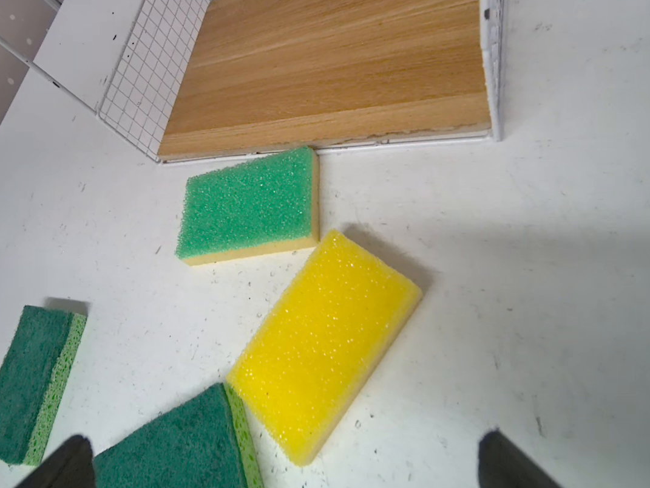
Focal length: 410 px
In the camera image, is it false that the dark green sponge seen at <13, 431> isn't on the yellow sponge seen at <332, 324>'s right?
no

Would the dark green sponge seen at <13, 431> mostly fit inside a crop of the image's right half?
no

